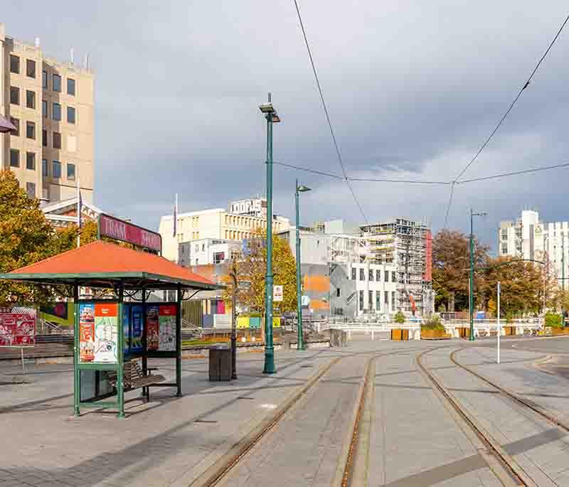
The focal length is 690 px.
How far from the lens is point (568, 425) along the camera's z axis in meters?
12.3

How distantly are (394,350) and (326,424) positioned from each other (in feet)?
89.9

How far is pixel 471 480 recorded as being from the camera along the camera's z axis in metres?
8.20

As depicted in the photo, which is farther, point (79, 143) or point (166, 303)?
point (79, 143)

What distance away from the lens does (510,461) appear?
361 inches

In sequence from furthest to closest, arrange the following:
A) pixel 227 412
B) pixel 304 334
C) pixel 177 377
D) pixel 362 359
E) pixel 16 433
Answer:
pixel 304 334 → pixel 362 359 → pixel 177 377 → pixel 227 412 → pixel 16 433

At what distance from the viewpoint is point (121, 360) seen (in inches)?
501

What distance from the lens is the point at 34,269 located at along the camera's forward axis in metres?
12.2

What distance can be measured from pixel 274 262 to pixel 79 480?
4769 centimetres

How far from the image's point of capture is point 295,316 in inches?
2773

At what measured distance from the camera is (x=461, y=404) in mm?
15125

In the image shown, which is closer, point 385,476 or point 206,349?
point 385,476

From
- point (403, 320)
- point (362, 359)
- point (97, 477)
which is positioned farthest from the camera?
point (403, 320)

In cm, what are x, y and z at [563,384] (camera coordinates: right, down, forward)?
(828, 418, 2045)

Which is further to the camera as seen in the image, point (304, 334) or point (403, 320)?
point (403, 320)

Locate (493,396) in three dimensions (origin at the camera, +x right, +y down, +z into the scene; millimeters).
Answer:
(5147, 3770, 17000)

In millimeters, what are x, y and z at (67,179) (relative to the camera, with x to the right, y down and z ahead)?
(-24343, -7195, 77500)

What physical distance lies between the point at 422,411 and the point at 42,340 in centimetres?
2925

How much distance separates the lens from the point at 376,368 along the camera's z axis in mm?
25734

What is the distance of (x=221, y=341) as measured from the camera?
42.7 m

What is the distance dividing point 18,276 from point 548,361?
85.0 ft

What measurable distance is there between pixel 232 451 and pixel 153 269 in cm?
493

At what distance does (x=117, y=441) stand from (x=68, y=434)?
1.10m
